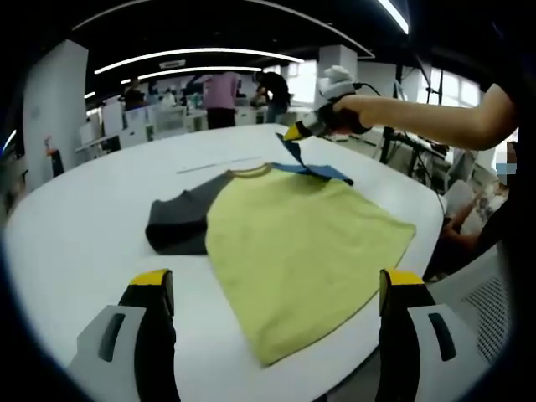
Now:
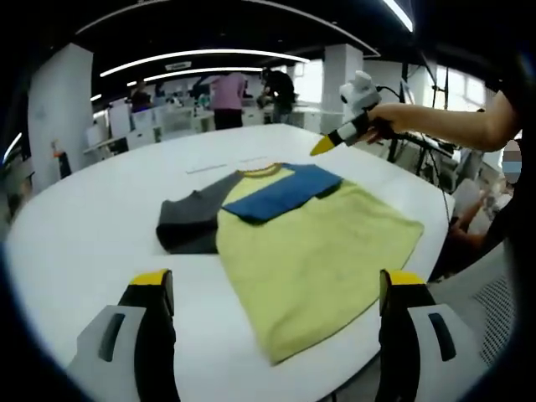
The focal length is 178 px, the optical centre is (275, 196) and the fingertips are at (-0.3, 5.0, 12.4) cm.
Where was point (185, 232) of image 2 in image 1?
[175, 232]
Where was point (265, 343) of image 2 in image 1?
[256, 346]
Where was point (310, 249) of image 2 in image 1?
[299, 250]
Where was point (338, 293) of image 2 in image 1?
[328, 296]
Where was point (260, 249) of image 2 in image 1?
[250, 251]
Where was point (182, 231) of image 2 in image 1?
[171, 232]
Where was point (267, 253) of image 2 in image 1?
[257, 254]
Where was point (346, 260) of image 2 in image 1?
[336, 263]
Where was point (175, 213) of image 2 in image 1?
[165, 214]
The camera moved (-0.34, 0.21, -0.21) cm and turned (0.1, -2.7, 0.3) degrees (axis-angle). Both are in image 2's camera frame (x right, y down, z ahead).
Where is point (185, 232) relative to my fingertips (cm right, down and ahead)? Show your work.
Same point in image 1: (175, 232)
Lens distortion: too large to triangulate
Depth ≈ 25.8 cm
Right of the camera ≈ -14.5 cm
Down from the camera ≈ 5.7 cm
From the fingertips = (right, down, depth) - fingertips = (-14.5, 5.7, 25.8) - (-0.3, 5.0, 12.4) = (-14.2, 0.7, 13.4) cm
Is that point where the fingertips would close? no
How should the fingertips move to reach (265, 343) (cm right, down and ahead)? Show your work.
Same point in image 1: (256, 346)
Lens distortion: too large to triangulate
Depth ≈ 13.8 cm
Right of the camera ≈ -1.0 cm
Down from the camera ≈ 15.3 cm
From the fingertips = (right, down, depth) - fingertips = (-1.0, 15.3, 13.8) - (-0.3, 5.0, 12.4) = (-0.7, 10.3, 1.4) cm
Is that point where the fingertips would close? no
